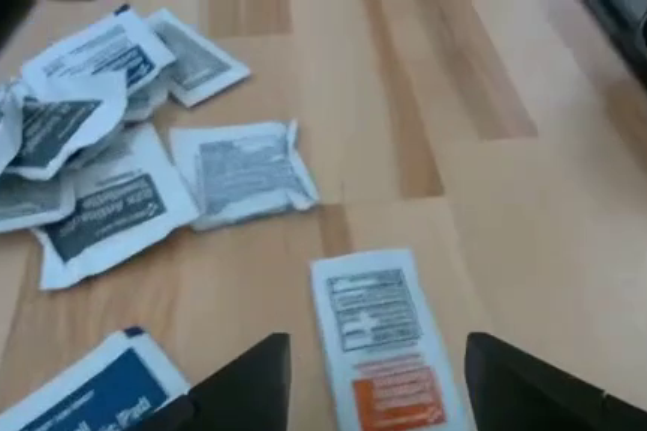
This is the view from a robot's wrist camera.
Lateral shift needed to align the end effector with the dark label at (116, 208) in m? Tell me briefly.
Just about 0.080 metres to the left.
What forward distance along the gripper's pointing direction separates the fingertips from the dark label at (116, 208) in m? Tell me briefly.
About 0.052 metres along the axis.
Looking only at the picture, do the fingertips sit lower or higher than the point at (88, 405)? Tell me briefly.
The fingertips are higher in the picture.
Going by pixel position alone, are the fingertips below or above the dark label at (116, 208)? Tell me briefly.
In the 2D image, the fingertips are below the dark label at (116, 208).
